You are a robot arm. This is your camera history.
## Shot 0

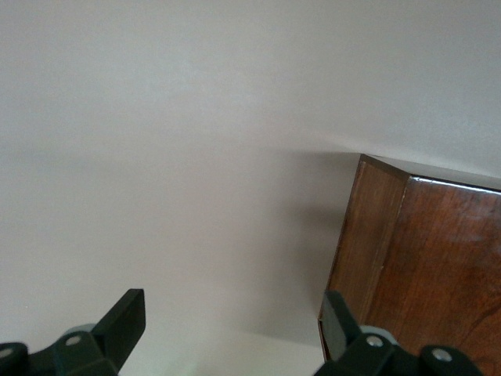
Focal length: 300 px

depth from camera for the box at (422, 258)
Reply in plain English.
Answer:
The distance between the lens and the box at (422, 258) is 34.5 cm.
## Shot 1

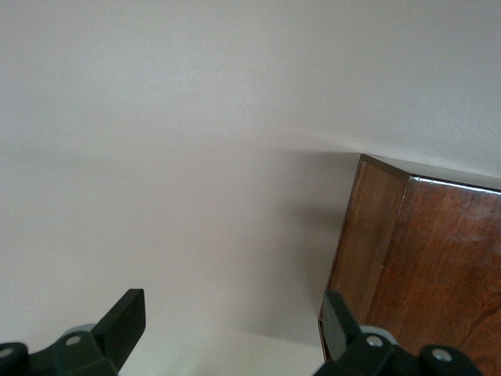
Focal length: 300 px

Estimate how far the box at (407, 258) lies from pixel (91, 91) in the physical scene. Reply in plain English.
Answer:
distance from pixel (91, 91) to the box at (407, 258) is roughly 57.8 cm
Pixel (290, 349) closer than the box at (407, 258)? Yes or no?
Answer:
no
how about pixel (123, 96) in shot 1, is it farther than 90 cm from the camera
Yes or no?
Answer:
no
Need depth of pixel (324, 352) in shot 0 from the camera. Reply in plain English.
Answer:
From where the picture was taken, pixel (324, 352) in shot 0 is about 52.2 cm away.
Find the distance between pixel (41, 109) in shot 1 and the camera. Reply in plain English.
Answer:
The camera sees pixel (41, 109) in shot 1 at a depth of 56.7 cm.
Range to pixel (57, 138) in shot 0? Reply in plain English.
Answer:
The camera is separated from pixel (57, 138) in shot 0 by 57.6 cm.
